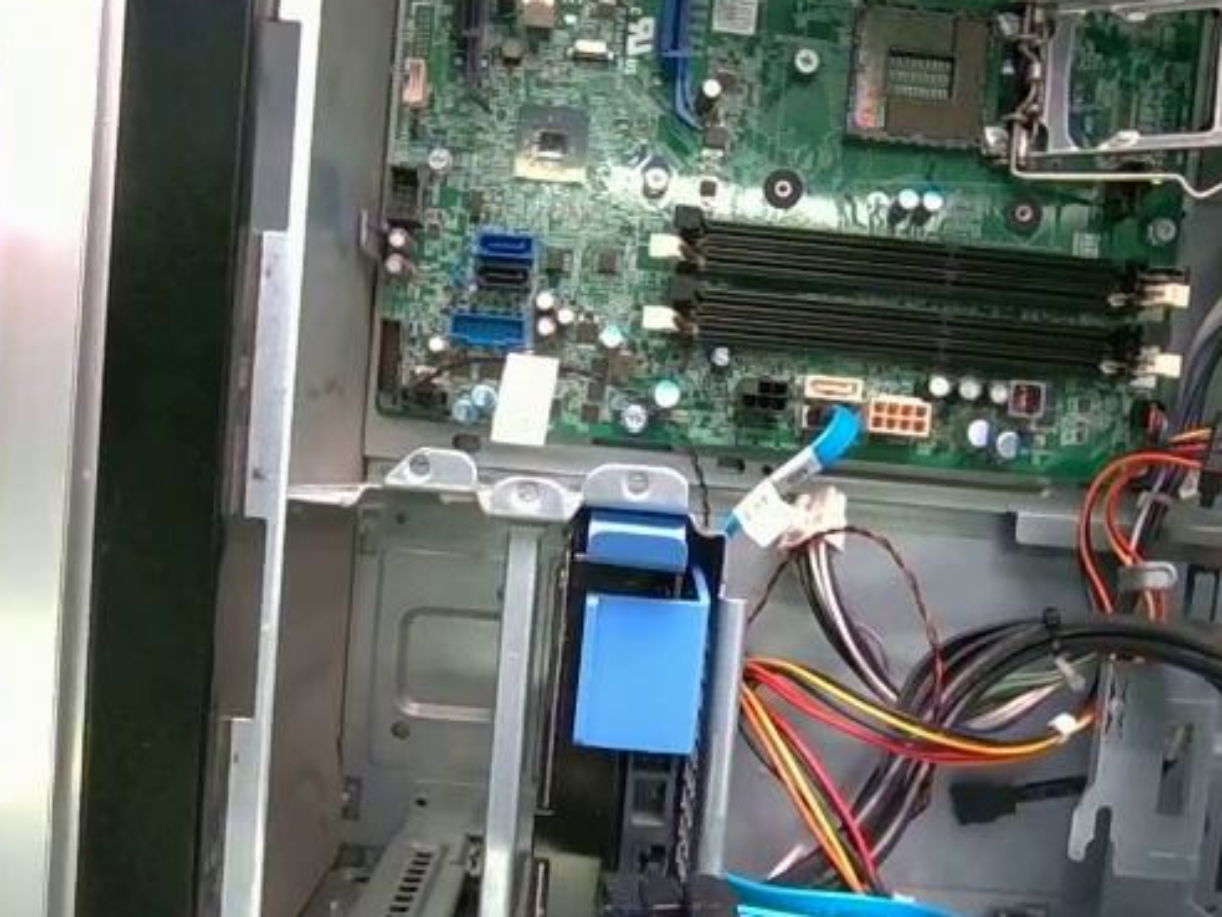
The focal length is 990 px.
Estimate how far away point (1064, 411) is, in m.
0.305
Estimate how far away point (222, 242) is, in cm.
14.5
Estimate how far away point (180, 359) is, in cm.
14.6
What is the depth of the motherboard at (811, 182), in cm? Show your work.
True span ≈ 24.3 cm
Edge pixels: (392, 153), (1182, 209)
Apparent span = √((1182 - 392)² + (209 - 153)²) = 792 px
Distance from the camera = focal length · true span / apparent span = 990 · 24.3 / 792 = 30.4 cm
